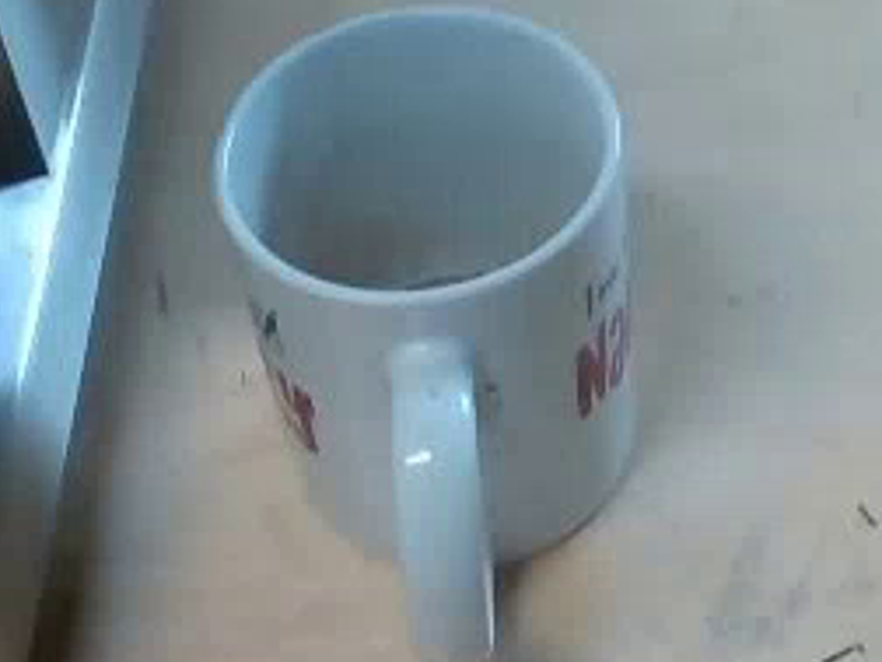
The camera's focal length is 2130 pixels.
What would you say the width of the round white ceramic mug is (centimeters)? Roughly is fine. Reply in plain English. Around 8 cm, I'd say.
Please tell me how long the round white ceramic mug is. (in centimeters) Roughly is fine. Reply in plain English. 12 cm end to end.
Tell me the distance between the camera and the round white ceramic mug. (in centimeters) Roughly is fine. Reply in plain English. Looks like 47 cm.
